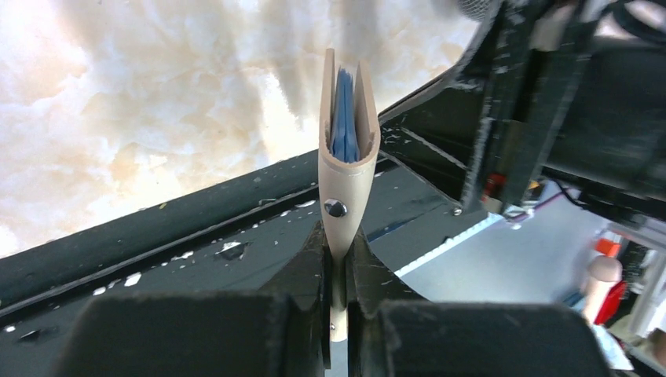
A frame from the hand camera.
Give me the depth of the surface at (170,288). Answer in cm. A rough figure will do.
roughly 23 cm

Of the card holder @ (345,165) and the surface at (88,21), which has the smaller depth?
the card holder @ (345,165)

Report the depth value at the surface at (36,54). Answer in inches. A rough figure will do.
roughly 6 in

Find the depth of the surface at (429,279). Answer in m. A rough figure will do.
roughly 0.39 m

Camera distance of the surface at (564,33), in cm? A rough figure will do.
roughly 10 cm

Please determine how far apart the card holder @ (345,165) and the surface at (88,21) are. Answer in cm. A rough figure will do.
roughly 16 cm

